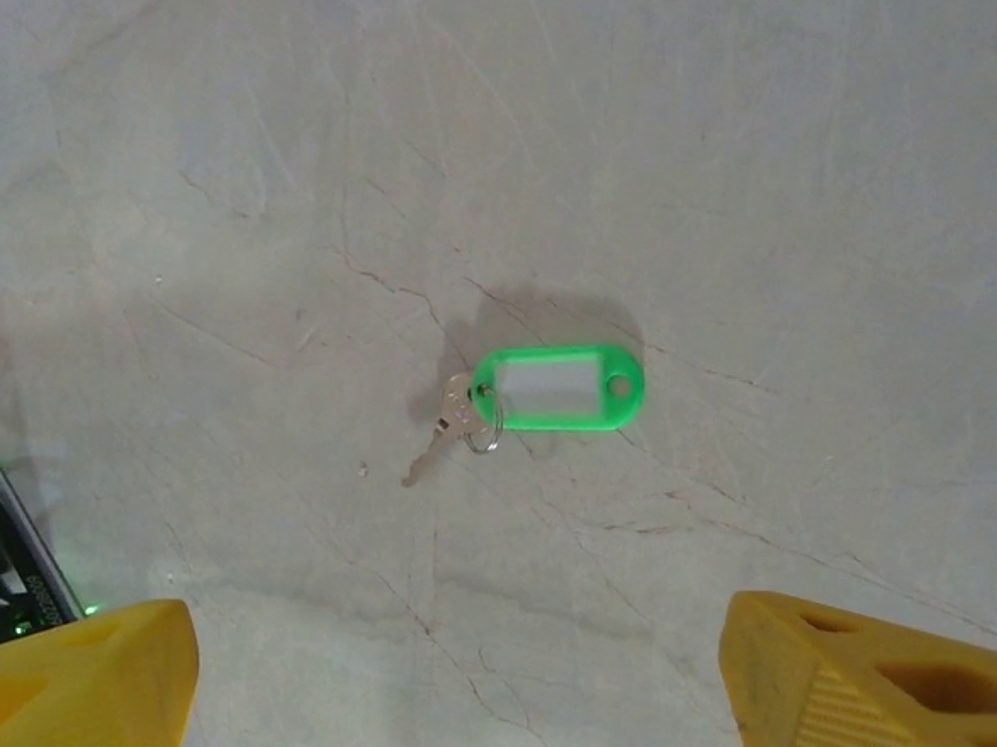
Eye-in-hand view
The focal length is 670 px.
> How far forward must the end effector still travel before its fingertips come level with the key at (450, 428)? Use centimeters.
10.6 centimeters
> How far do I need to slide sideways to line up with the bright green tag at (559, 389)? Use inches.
1.1 inches to the right
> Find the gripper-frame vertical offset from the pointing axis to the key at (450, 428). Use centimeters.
2.8 centimeters down
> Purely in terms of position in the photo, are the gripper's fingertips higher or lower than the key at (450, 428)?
lower
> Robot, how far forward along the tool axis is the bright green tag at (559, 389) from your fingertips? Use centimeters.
9.2 centimeters
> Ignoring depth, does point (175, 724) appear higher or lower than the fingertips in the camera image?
lower
